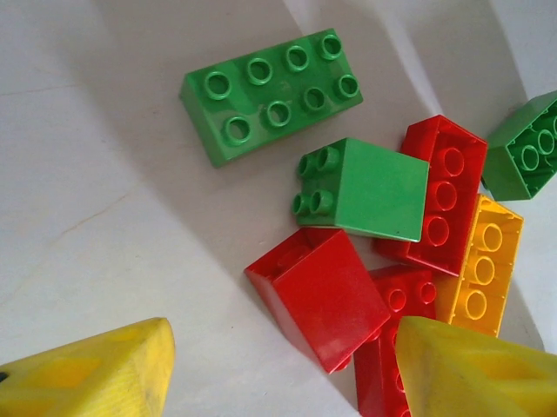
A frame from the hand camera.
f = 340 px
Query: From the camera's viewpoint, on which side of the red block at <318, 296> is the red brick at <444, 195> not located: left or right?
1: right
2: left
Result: 2
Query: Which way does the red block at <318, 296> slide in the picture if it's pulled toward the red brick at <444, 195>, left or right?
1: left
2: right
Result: 2
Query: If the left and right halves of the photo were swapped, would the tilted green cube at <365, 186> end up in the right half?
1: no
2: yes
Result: 1
